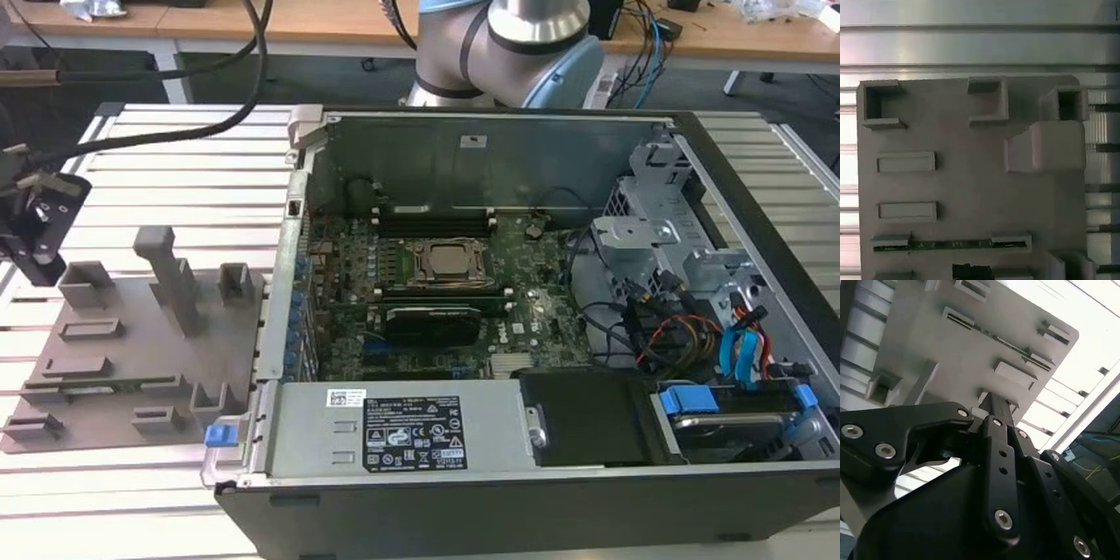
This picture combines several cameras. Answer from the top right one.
- direct distance the grey plate located at (967, 190)–the ribbed metal table located at (959, 15): 17 centimeters.
- d(the point at (882, 5), the point at (1118, 114)): 26 centimeters.
- camera-to-ribbed metal table located at (959, 15) distance: 33 centimeters.
- camera depth of the grey plate located at (967, 190): 31 centimeters.
- the point at (1010, 66) distance from viewpoint: 33 centimeters.
- depth at the point at (1078, 259): 30 centimeters.
- sensor-to-point at (930, 13) distance: 33 centimeters.
- camera depth of the point at (1040, 180): 32 centimeters.
